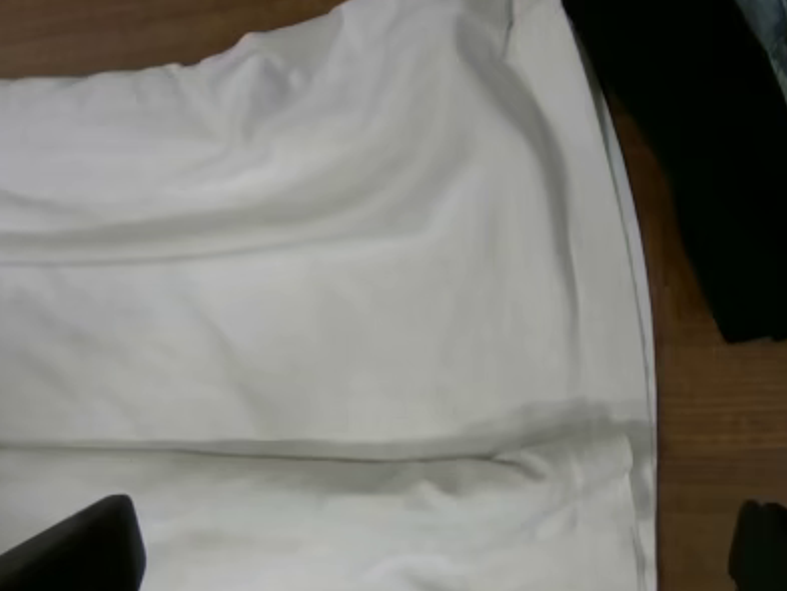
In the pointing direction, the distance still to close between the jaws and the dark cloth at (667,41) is 0.196 m.
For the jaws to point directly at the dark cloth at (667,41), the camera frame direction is up.
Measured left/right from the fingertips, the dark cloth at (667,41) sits 0.083 m to the right.
